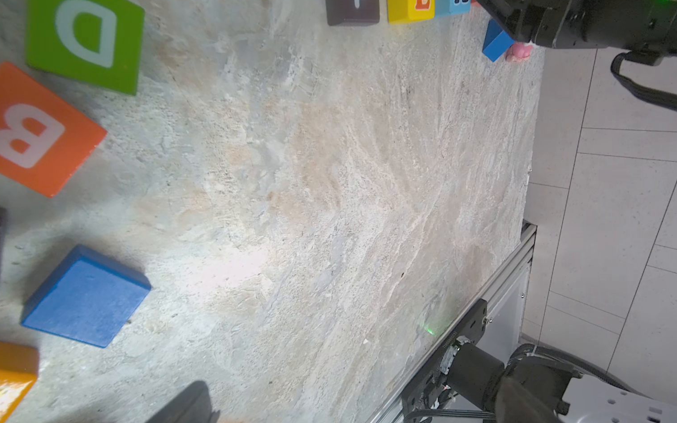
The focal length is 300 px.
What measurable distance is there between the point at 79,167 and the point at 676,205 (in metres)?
0.669

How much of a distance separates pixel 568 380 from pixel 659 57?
0.302 m

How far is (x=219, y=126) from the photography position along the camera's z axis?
15.4 centimetres

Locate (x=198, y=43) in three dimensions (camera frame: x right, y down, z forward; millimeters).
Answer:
(-62, -70, 140)

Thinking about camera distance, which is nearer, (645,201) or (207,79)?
(207,79)

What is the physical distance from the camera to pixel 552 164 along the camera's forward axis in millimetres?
518

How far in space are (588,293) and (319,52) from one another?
66.5 centimetres

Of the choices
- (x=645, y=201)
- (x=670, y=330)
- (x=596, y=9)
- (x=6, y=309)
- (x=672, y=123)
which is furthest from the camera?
(x=670, y=330)

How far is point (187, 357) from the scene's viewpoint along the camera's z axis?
172 mm

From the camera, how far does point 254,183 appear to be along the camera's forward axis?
174mm

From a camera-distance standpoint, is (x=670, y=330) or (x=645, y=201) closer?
(x=645, y=201)

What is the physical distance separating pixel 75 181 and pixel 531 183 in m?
0.640

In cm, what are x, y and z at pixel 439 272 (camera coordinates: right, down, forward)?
(12.1, 6.9, 35.0)

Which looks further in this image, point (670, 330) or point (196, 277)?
point (670, 330)

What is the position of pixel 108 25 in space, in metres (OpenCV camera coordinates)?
(-0.078, -0.059, 0.109)

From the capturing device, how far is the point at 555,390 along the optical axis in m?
0.313

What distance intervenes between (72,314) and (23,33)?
0.093m

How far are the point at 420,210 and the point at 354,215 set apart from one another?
90 mm

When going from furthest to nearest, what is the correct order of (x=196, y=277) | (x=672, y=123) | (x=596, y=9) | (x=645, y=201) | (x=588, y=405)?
(x=645, y=201) > (x=672, y=123) > (x=588, y=405) > (x=596, y=9) > (x=196, y=277)

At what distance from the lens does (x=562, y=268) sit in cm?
57.0

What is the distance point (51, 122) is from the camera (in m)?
0.106

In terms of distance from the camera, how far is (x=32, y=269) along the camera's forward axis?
0.400 feet

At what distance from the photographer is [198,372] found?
0.178 meters
